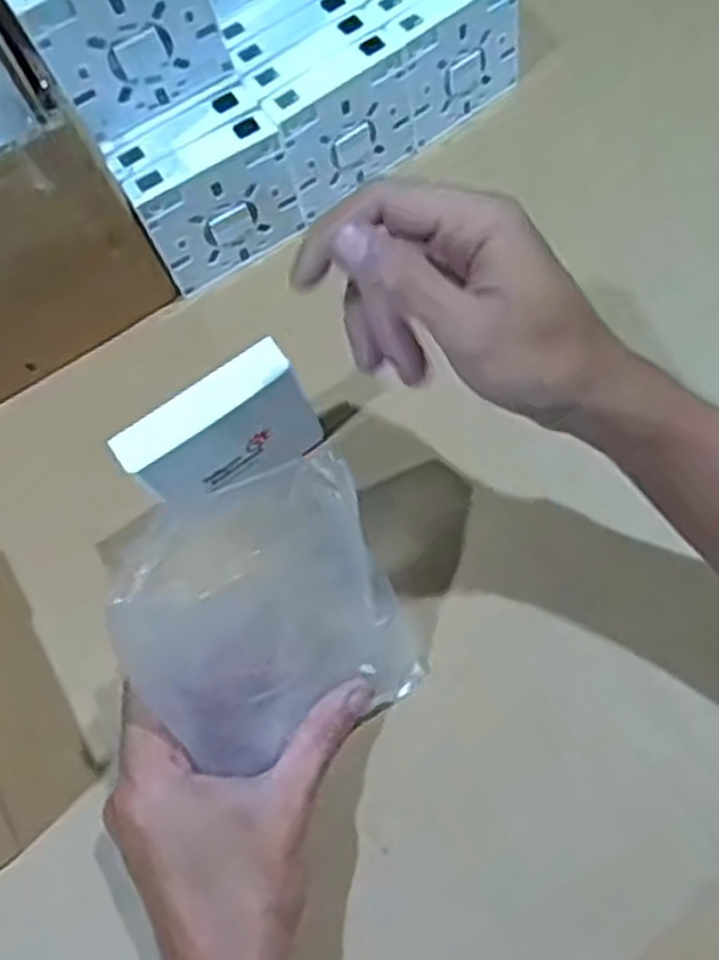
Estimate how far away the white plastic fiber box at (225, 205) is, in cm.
49.8
